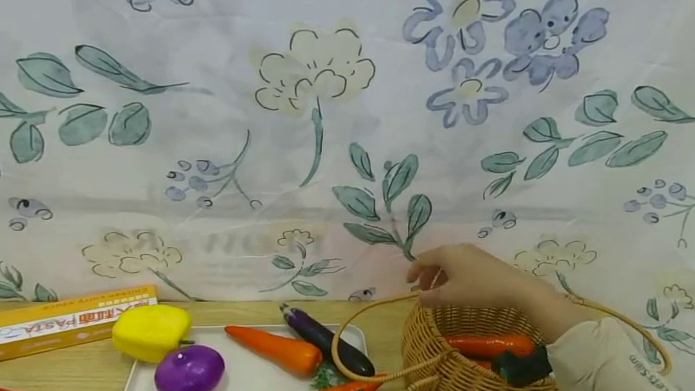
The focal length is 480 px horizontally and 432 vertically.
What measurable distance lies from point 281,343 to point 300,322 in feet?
0.17

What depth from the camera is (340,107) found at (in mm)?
559

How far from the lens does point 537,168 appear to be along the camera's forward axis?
2.055ft

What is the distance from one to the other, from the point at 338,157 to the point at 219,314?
0.31 m

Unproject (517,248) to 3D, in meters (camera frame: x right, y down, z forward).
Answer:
(0.257, 0.088, 0.701)

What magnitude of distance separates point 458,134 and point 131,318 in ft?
1.56

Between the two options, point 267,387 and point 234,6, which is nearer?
point 234,6

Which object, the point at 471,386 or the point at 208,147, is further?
the point at 208,147

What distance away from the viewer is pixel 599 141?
0.61 metres

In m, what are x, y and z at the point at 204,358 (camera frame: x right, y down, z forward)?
(-0.174, 0.218, 0.562)

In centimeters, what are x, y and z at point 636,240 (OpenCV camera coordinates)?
(42.5, 7.1, 67.2)

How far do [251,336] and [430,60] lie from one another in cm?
44.4

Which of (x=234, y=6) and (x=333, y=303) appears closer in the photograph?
(x=234, y=6)

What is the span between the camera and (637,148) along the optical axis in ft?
1.96

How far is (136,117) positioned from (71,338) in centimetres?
34.0

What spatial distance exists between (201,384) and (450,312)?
35.6 centimetres

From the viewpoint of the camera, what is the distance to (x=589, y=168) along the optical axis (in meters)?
0.62

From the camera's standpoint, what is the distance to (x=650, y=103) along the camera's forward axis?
0.56 metres

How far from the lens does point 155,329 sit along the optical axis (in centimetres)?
59.2

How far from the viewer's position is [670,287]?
2.008ft

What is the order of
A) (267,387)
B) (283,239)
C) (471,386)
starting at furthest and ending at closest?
1. (283,239)
2. (267,387)
3. (471,386)

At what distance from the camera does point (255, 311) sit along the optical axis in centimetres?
69.8

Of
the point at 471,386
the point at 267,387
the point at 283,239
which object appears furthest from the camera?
the point at 283,239
